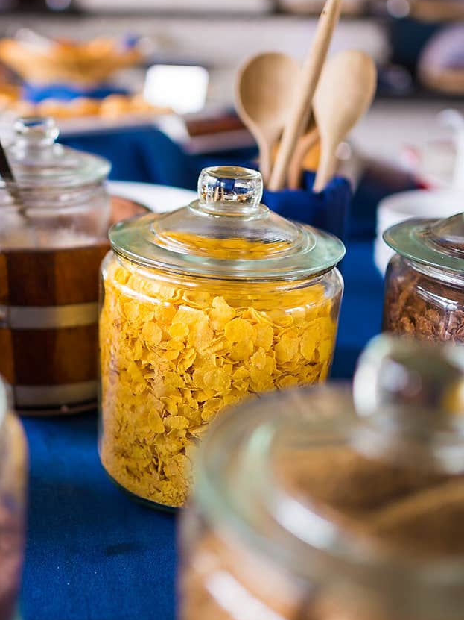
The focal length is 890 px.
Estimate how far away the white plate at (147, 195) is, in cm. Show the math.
Opposite edges: (108, 186), (197, 196)
True size across the view ≈ 11.2 cm
Size in the image = √((197 − 108)² + (196 − 186)²) = 90 px
Distance from the camera = focal length × true size / size in the image = 890 × 11.2 / 90 = 110.8 cm
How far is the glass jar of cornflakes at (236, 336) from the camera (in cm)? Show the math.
Opposite edges: (181, 207), (178, 507)
True size across the view ≈ 21.9 cm
Size in the image = √((181 − 178)² + (507 − 207)²) = 300 px
Distance from the camera = focal length × true size / size in the image = 890 × 21.9 / 300 = 65.0 cm
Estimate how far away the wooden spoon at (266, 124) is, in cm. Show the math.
Opposite edges: (299, 65), (264, 183)
True size across the view ≈ 12.8 cm
Size in the image = √((299 − 264)² + (183 − 65)²) = 123 px
Distance from the camera = focal length × true size / size in the image = 890 × 12.8 / 123 = 92.6 cm
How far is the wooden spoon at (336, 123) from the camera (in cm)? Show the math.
Opposite edges: (366, 53), (315, 192)
True size across the view ≈ 14.3 cm
Size in the image = √((366 − 315)² + (192 − 53)²) = 148 px
Distance from the camera = focal length × true size / size in the image = 890 × 14.3 / 148 = 86.0 cm
